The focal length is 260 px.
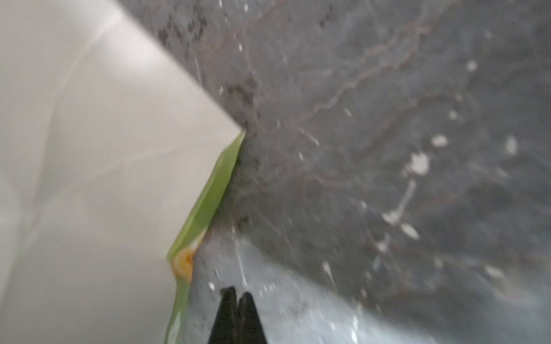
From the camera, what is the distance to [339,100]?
8.6cm

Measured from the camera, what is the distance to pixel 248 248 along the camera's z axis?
119mm

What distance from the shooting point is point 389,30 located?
2.95 inches

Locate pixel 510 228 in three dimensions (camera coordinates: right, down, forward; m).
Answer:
(0.060, 0.013, 0.078)

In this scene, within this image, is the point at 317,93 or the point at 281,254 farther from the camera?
the point at 281,254

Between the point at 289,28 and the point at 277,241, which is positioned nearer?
the point at 289,28

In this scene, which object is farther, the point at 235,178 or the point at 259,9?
the point at 235,178

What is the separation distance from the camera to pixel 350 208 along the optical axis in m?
0.094

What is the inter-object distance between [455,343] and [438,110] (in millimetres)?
68

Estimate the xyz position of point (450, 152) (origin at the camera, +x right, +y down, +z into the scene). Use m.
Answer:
(0.046, -0.005, 0.078)

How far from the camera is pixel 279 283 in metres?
0.117

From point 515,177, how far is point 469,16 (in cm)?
3.9

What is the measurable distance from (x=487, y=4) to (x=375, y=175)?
0.154 ft

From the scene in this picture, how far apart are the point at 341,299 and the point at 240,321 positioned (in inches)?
1.77

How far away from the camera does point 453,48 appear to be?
0.071 meters

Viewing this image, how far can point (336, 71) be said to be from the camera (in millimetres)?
83

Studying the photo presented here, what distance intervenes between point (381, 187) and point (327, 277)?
4.0 centimetres

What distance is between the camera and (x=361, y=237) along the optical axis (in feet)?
0.313

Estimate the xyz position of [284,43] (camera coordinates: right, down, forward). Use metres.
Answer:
(0.002, -0.041, 0.087)

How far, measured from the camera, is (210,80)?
0.103 m
